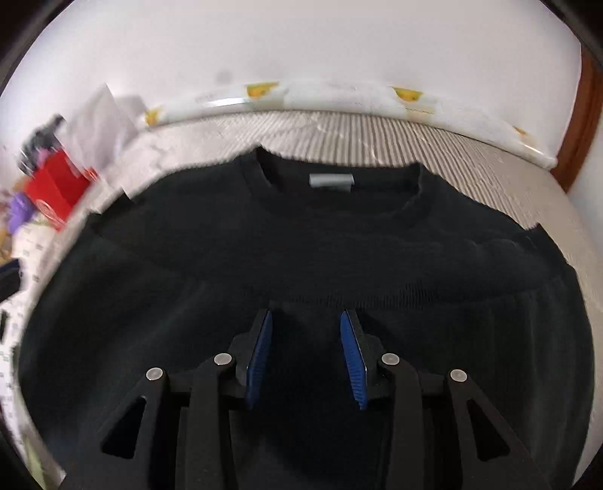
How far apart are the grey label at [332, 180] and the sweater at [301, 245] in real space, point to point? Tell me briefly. As the crow flies, the grey label at [332, 180] to the sweater at [301, 245] is 0.072 meters.
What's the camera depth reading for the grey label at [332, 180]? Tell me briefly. The distance from the camera to the grey label at [332, 180] is 0.188 meters.
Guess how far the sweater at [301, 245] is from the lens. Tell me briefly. The depth of the sweater at [301, 245] is 0.151 meters.
